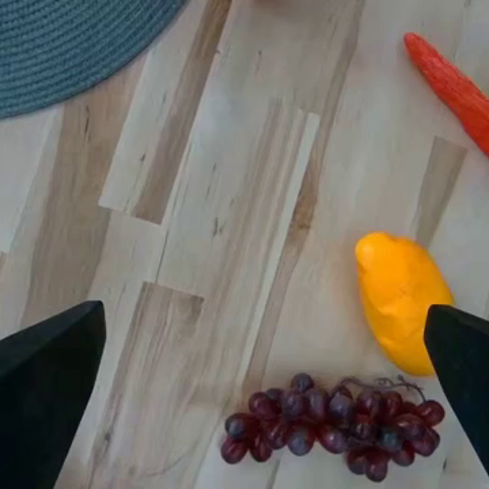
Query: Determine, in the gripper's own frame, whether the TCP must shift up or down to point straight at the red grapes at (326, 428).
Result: down
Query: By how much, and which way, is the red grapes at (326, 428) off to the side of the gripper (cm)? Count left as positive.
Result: -4.7
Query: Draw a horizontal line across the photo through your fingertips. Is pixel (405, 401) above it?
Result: no
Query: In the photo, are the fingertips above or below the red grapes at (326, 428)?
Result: above
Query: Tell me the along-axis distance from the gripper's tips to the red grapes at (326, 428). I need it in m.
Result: 0.126
